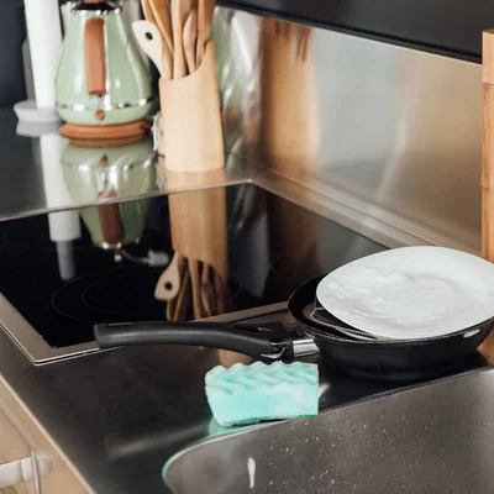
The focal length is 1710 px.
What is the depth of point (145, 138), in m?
2.76
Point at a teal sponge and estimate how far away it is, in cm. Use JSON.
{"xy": [262, 392], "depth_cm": 166.8}
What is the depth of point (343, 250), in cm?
216.7
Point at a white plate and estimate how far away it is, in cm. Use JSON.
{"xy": [415, 292], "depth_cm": 185.4}
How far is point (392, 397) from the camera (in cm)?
172.7
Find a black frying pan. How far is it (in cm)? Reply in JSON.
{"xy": [321, 336], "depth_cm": 174.0}
